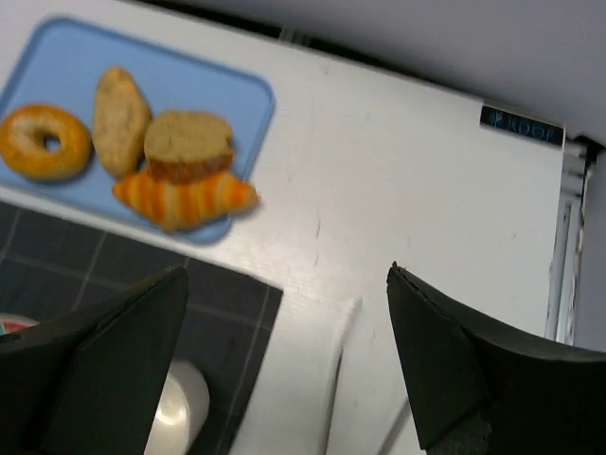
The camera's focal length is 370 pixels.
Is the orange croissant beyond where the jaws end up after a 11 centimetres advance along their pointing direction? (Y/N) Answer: Y
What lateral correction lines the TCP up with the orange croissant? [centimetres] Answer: left 12.4
